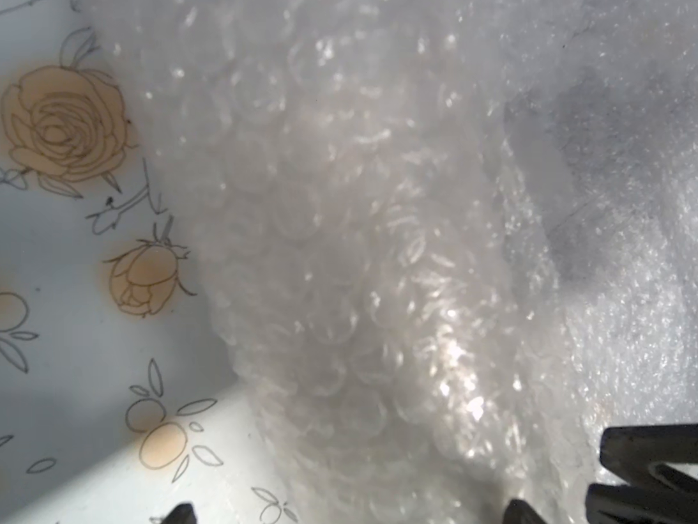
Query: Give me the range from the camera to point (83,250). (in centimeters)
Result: about 10.9 cm
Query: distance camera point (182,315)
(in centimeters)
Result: about 12.0 cm
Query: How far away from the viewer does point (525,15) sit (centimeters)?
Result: about 18.3 cm
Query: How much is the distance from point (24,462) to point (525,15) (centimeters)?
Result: about 22.4 cm
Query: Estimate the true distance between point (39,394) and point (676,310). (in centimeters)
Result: about 30.3 cm
